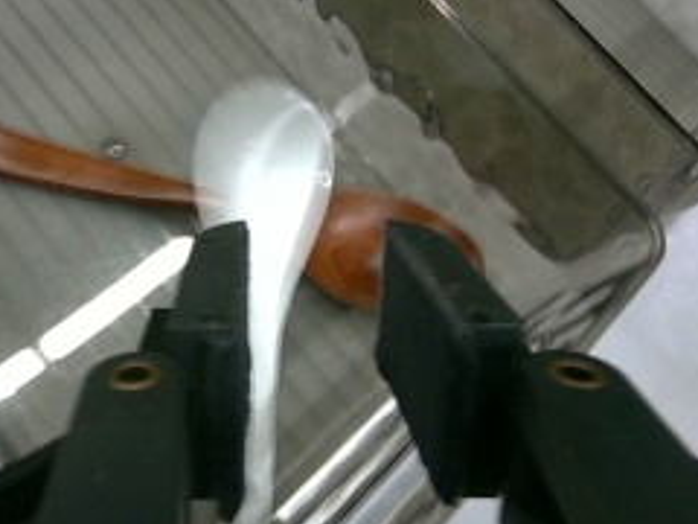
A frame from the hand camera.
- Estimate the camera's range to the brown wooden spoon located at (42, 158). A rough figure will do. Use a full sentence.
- The range from the camera to the brown wooden spoon located at (42, 158) is 0.19 m.
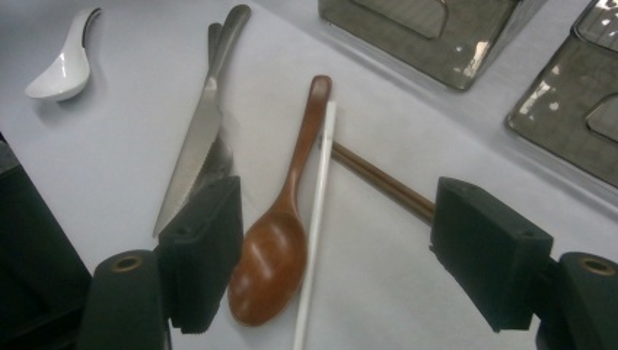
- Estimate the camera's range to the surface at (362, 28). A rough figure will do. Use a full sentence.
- The range from the camera to the surface at (362, 28) is 0.26 m.
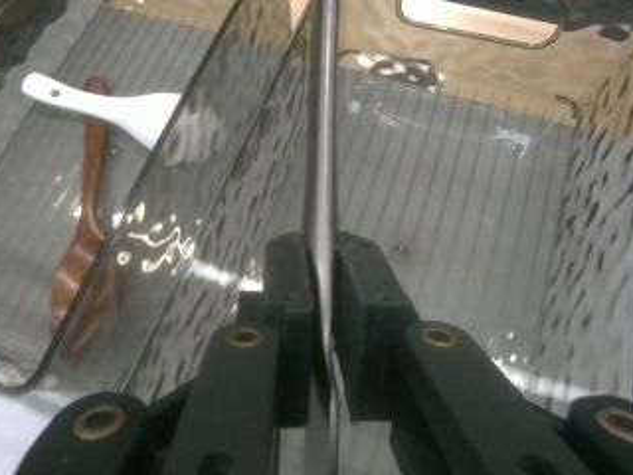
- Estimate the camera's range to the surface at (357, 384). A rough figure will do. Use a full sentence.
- The range from the camera to the surface at (357, 384) is 0.08 m.
